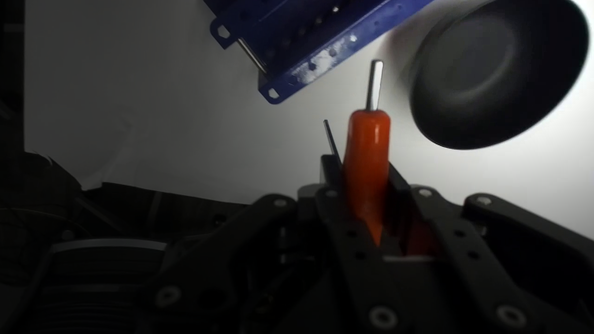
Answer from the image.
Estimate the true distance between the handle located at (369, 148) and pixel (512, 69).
~14.4 in
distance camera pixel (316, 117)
~17.0 in
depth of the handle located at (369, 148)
~5.3 in
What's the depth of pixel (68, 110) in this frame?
~15.5 in
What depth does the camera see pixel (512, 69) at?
~15.8 in
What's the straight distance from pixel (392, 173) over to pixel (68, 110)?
~15.8 in
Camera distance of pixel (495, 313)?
~2.7 in
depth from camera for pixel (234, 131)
~17.1 in
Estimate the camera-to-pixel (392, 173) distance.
~5.7 in
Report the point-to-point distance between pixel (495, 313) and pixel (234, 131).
~15.4 in
